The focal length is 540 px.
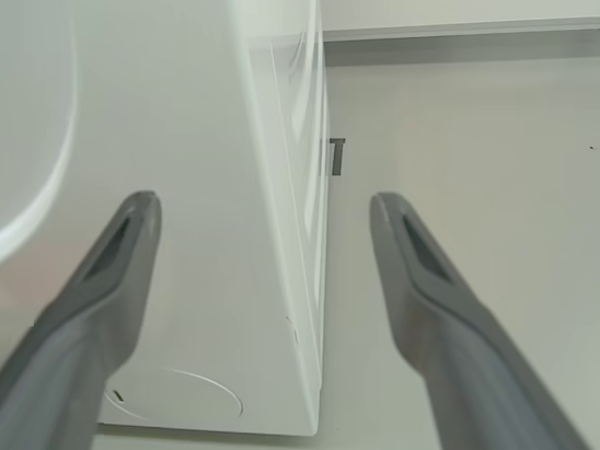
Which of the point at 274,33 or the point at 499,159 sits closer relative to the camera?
the point at 274,33

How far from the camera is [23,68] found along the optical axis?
0.236 m

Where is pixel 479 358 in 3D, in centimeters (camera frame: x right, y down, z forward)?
(2.4, 1.8, 7.7)

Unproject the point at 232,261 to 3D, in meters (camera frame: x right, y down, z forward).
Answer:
(-0.039, 0.020, 0.299)

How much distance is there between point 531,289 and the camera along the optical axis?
0.577 m

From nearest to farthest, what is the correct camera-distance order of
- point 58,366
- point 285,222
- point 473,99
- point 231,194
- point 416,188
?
point 58,366, point 231,194, point 285,222, point 416,188, point 473,99

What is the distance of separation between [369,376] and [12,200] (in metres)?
0.361

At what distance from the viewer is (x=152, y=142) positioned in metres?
0.242

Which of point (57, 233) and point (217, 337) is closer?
point (57, 233)

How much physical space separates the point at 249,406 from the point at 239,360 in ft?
0.226

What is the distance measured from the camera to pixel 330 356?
1.777 feet

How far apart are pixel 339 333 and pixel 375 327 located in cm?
3.6

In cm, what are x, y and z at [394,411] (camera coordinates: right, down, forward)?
(8.3, 16.6, 49.7)

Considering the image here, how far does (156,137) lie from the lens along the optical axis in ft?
0.785

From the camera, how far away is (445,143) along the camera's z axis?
76.5 centimetres

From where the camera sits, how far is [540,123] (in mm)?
776

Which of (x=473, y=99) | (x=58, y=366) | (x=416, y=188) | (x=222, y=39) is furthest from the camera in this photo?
(x=473, y=99)

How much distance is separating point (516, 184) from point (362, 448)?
0.391 m

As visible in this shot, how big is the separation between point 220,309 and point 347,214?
0.374m

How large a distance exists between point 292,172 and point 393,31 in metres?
0.605

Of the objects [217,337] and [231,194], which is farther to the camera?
[217,337]

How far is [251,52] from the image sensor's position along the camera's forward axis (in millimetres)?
219

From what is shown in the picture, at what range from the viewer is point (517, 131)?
767 millimetres
